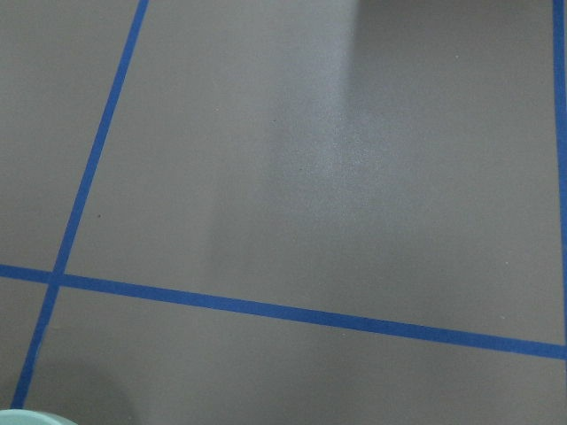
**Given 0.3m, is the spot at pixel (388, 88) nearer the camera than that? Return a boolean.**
false

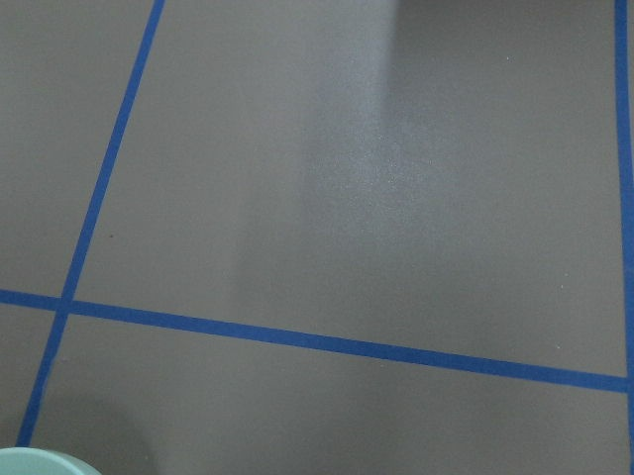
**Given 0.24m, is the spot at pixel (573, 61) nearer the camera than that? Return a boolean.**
false

